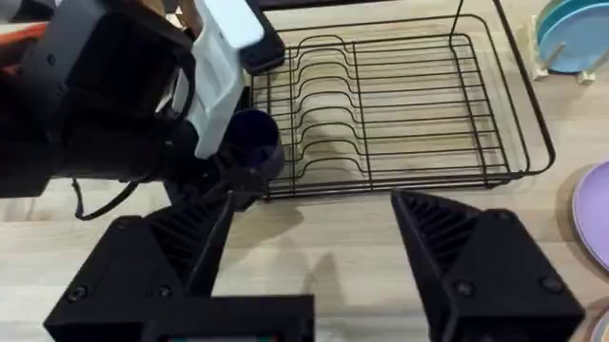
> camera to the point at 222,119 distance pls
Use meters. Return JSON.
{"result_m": 0.27}
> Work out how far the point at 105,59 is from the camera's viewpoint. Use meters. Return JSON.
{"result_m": 0.21}
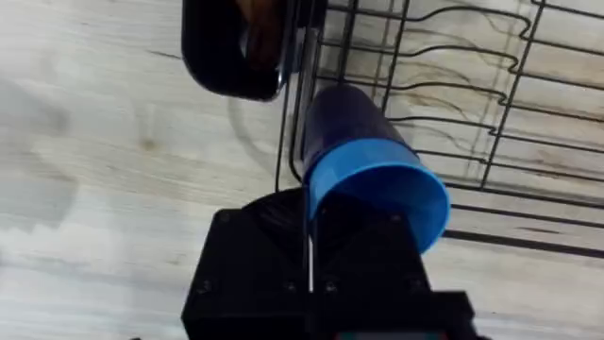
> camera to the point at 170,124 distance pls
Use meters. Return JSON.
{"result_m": 0.32}
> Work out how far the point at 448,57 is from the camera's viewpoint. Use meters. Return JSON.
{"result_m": 0.30}
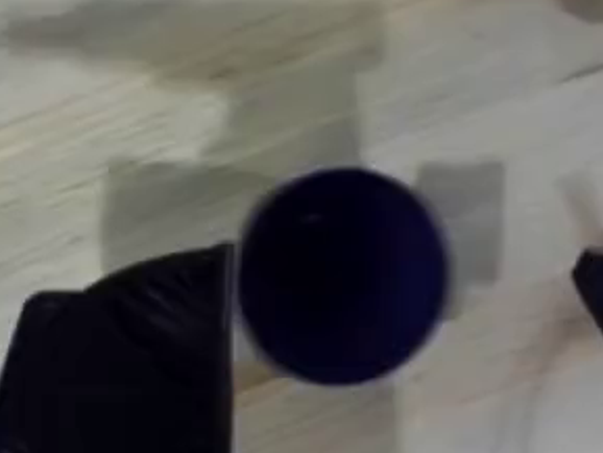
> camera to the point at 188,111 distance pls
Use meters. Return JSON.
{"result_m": 0.35}
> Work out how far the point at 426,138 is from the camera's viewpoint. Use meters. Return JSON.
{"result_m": 0.37}
